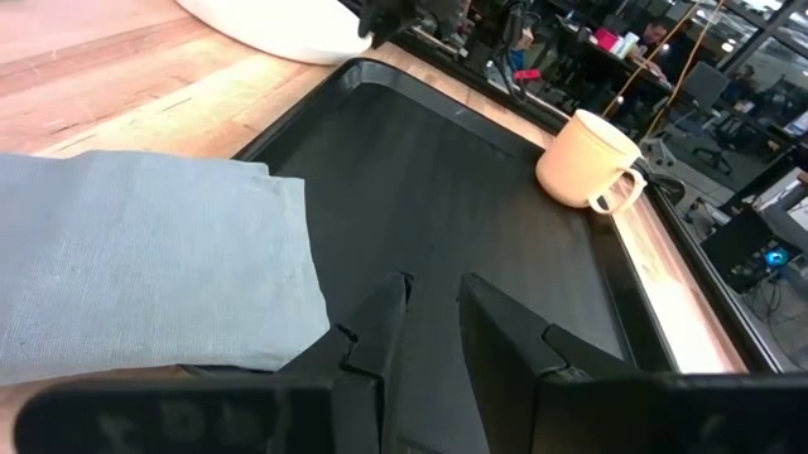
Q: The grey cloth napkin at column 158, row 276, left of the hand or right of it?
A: left
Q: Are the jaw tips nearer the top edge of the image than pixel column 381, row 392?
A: yes
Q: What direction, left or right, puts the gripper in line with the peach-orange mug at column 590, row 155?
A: right
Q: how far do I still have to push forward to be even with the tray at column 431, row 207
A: 241 millimetres
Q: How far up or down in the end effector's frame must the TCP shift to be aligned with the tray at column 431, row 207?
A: down 51 millimetres
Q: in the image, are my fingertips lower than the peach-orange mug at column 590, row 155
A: yes
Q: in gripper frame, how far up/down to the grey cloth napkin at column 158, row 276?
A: down 29 millimetres
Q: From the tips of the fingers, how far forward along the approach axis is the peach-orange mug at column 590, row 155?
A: 343 millimetres
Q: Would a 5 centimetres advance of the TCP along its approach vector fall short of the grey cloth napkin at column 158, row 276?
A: yes
